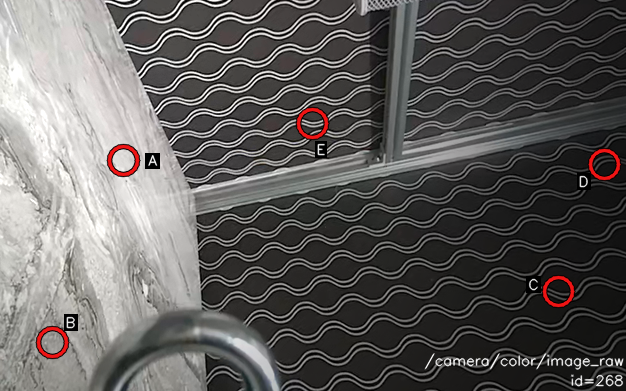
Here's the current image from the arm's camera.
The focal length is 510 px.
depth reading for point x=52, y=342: 13.0 inches
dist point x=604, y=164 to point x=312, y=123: 19.8 inches
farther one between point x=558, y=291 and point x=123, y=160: Point x=558, y=291
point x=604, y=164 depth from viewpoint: 40.2 inches
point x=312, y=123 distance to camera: 37.3 inches
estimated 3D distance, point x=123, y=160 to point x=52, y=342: 11.0 inches
